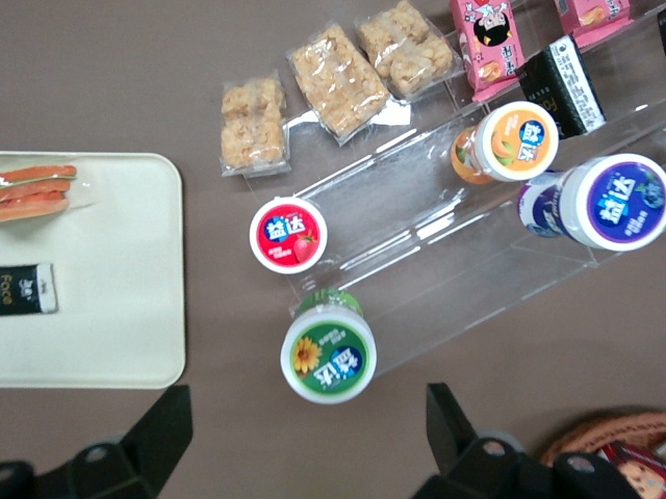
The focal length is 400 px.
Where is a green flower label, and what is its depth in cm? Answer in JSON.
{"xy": [329, 353], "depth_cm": 22.6}
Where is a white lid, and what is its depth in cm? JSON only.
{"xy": [283, 255], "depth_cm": 28.3}
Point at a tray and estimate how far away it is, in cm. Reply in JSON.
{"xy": [114, 335], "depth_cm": 45.8}
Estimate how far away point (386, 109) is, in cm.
43.6
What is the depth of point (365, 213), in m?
0.450
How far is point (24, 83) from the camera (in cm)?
43.6
